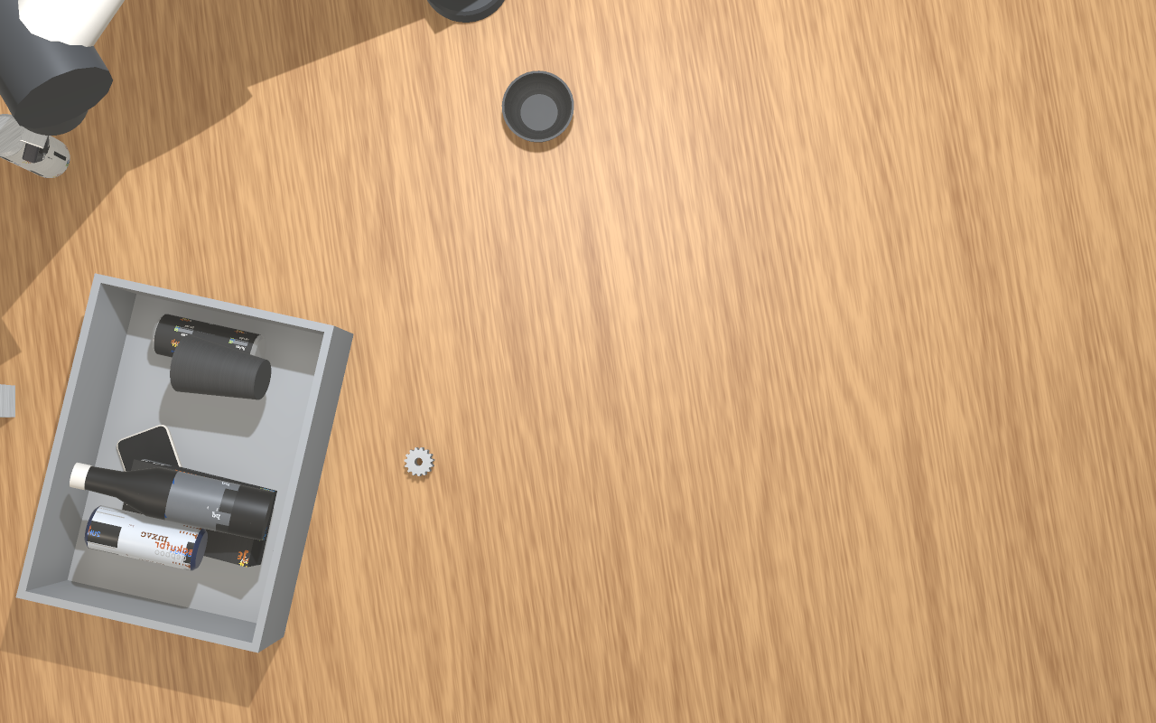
how far away is the bowl at pixel (537,106) from the camera in this shot
1) 1.64 m
2) 0.78 m
3) 3.44 m
Answer:
1
how far away is the gear at pixel (414,459) from the camera in this shot
1) 1.59 m
2) 2.35 m
3) 0.73 m
4) 1.08 m
Answer:
1
how far away is pixel (1102,287) from the camera in this shot
1) 1.61 m
2) 0.75 m
Answer:
1
how far away is the bottle at pixel (182,498) from the camera in this shot
1) 1.47 m
2) 0.39 m
3) 0.76 m
4) 2.86 m
Answer:
1
how far away is pixel (145,477) from the camera in this shot
1) 1.47 m
2) 2.58 m
3) 4.50 m
Answer:
1
how far away is the cup at pixel (218,370) from the camera in this shot
1) 0.86 m
2) 2.64 m
3) 1.51 m
Answer:
3
Determine whether pixel (632,675) is positioned at a distance of less than 0.7 m from the camera.
1) Yes
2) No
Answer:
2
Depth reading at pixel (590,139)?
1) 1.64 m
2) 0.64 m
3) 0.40 m
4) 1.02 m
Answer:
1
